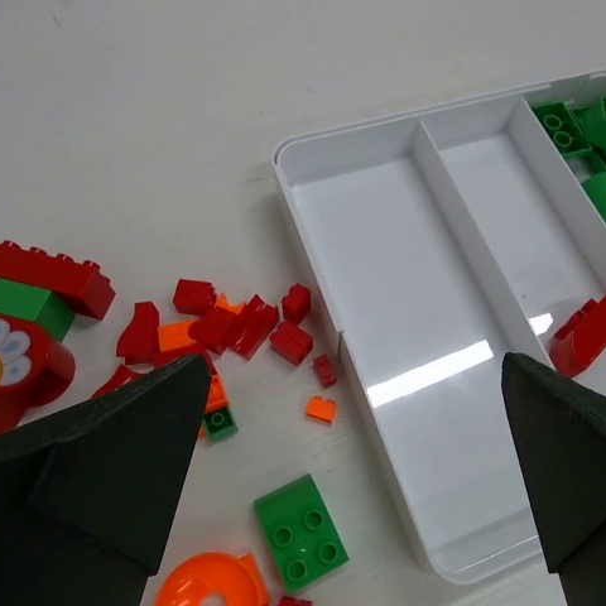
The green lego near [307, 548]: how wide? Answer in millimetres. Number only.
31

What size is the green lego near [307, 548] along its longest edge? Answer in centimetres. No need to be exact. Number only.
5

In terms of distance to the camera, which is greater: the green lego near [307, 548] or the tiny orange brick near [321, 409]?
tiny orange brick

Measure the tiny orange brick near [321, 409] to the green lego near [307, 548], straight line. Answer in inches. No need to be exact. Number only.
3

